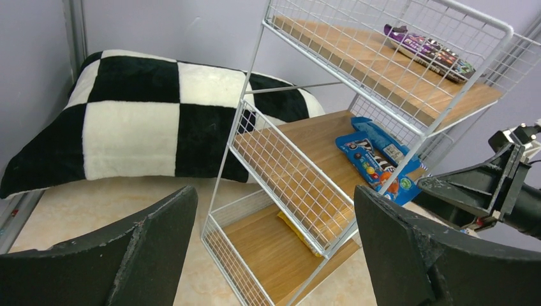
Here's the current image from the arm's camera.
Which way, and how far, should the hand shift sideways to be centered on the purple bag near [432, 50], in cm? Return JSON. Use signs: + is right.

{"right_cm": 20}

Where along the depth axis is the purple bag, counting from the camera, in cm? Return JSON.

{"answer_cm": 35}

